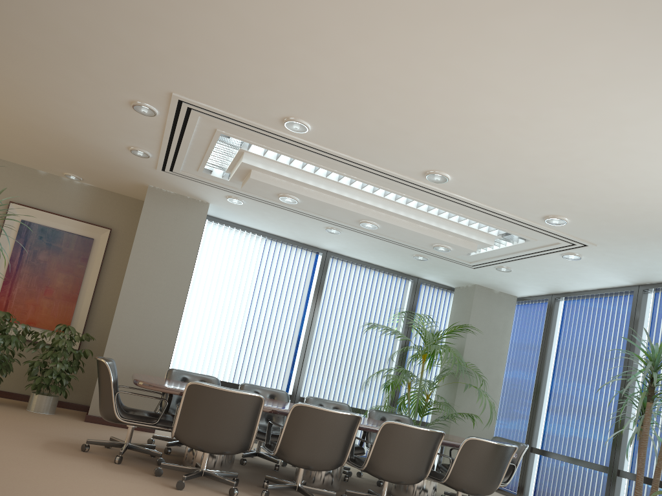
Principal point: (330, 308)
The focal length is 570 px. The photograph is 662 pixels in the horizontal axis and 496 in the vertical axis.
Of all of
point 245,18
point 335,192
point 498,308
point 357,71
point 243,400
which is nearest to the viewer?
point 245,18

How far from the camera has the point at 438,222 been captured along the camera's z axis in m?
6.17

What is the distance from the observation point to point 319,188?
5.74 meters

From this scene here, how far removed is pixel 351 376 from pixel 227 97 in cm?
537

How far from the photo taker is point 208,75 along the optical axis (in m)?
4.13

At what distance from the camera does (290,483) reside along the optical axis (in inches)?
200

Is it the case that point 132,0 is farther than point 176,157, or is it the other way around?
point 176,157

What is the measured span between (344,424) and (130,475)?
179cm

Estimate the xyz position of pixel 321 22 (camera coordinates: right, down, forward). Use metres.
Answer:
(-0.05, -1.63, 3.25)

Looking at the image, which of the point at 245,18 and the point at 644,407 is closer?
the point at 245,18

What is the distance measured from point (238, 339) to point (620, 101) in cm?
605

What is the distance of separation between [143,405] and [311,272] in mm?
3190

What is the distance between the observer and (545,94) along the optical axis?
348 cm

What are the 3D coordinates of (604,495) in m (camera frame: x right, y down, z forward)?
(3.34, 2.29, 6.98)

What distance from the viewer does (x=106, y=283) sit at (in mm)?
7912

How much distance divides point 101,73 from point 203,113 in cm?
82

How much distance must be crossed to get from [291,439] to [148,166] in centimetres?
370

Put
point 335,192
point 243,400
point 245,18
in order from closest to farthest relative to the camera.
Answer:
point 245,18
point 243,400
point 335,192

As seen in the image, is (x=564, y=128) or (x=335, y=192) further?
(x=335, y=192)

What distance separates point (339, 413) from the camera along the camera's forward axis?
4.74 meters

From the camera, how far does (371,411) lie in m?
7.39

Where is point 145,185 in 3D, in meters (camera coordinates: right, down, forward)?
(-2.38, -1.58, 7.34)

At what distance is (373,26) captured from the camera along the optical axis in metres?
3.18
